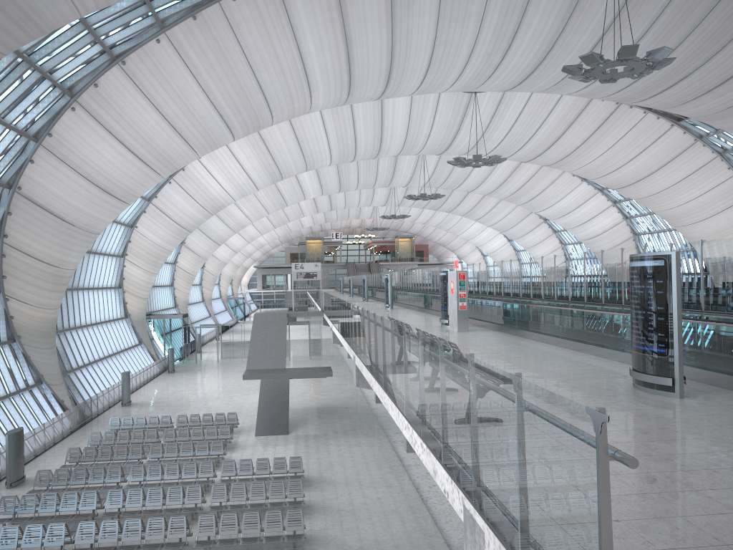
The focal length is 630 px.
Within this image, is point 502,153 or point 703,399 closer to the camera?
point 703,399

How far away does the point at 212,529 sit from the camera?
15524 mm

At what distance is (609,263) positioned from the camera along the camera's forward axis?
15.3 meters

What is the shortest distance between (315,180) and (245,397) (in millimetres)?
32484

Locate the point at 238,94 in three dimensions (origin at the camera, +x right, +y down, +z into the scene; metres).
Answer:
(-5.69, -8.00, 28.10)

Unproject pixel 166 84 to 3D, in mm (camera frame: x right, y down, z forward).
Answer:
(-8193, -7782, 25994)

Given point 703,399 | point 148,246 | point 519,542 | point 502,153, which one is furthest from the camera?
point 502,153

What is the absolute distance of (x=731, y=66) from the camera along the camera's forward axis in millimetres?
30671

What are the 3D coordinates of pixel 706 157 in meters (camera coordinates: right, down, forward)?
(25.25, -8.70, 47.19)

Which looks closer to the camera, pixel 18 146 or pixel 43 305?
pixel 18 146

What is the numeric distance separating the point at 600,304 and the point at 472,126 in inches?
1340

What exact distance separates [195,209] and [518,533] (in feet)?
150

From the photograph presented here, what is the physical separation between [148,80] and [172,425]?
14.7 metres

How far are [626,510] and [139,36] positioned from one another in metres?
24.5

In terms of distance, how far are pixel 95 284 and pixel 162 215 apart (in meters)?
7.23

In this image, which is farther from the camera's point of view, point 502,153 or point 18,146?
point 502,153

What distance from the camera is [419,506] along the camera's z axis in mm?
18352

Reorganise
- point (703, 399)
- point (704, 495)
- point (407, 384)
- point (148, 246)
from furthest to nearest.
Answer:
point (148, 246) → point (703, 399) → point (407, 384) → point (704, 495)

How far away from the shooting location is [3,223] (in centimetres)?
2620

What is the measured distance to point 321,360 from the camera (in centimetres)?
5249

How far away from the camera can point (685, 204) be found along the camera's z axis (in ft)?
168

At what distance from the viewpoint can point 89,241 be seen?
31.1 meters

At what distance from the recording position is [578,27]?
28.6m
